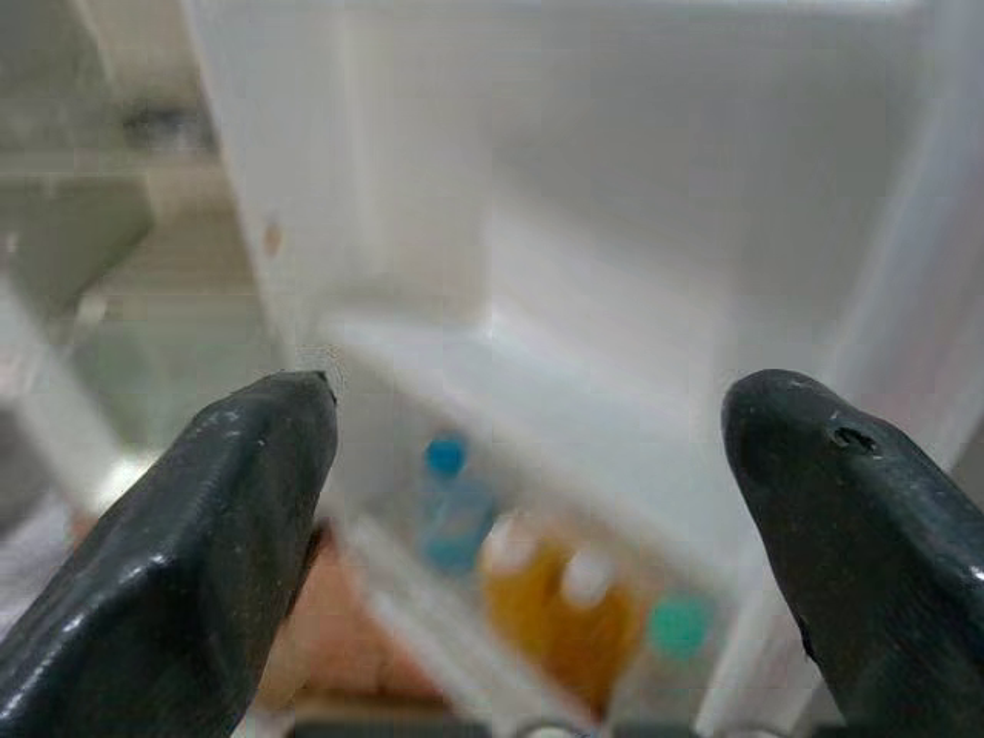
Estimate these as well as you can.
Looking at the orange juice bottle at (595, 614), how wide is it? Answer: 64 millimetres
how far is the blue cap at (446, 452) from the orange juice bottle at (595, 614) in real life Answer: 158 millimetres
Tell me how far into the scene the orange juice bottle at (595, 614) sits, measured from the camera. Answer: 425 millimetres
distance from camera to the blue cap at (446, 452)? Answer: 479 millimetres
